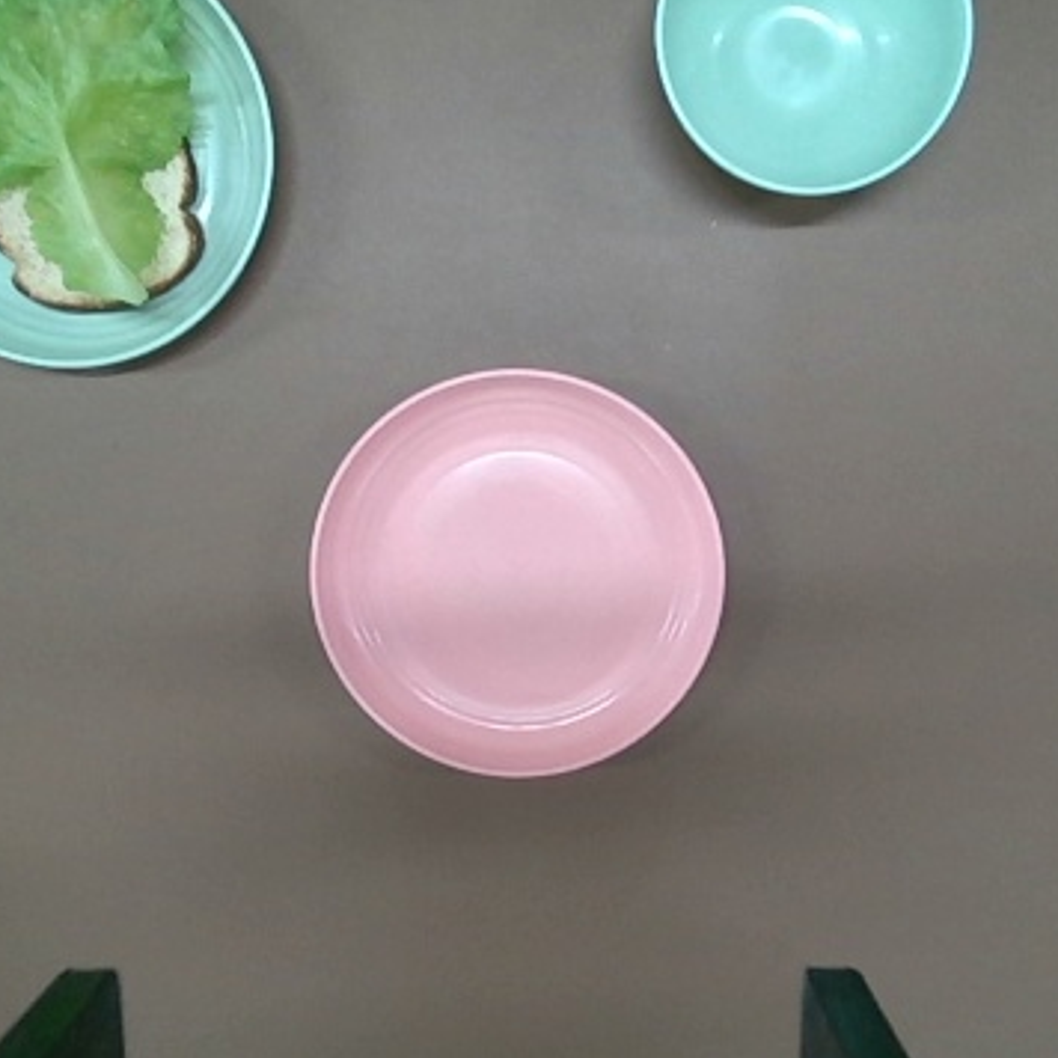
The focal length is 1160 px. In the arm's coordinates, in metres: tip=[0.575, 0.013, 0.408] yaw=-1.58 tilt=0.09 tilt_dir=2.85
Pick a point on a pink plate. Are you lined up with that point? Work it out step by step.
Pink plate: pixel (518, 575)
Where the gripper would land: (539, 536)
Gap right in the image: about -0.011 m
Gap up in the image: about -0.019 m
Image right, in the arm's axes = (cos(yaw), sin(yaw)) = (cos(-1.58), sin(-1.58)) = (-0.009, -1.000)
Image up, in the arm's axes = (-sin(yaw), cos(yaw)) = (1.000, -0.009)
Move = gap right * image right + gap up * image up = -0.011 * (-0.009, -1.000) + (-0.019) * (1.000, -0.009) = (-0.019, 0.011) m
Target = tip + move = (0.575, 0.013) + (-0.019, 0.011) = (0.556, 0.024) m
Distance to move = sqrt((-0.019)^2 + 0.011^2) = 0.022 m
Lined up (within 0.02 m)? 0.022 >= 0.02, so no
